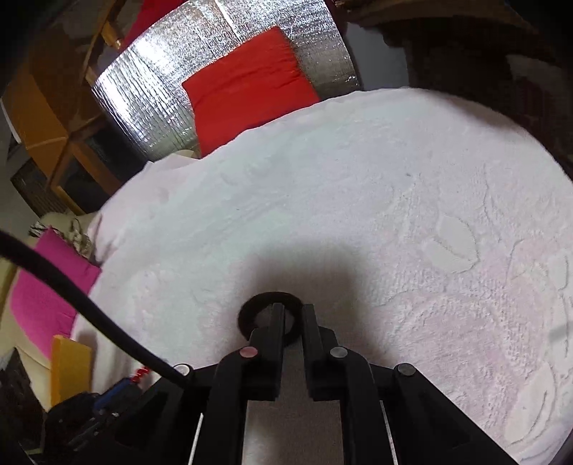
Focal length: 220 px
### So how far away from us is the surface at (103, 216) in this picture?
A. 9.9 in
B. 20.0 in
B

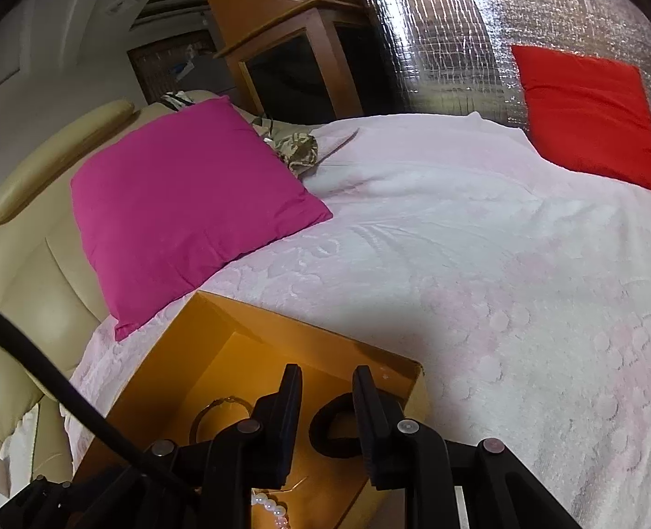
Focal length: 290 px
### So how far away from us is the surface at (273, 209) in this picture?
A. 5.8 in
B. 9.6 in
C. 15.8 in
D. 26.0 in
C

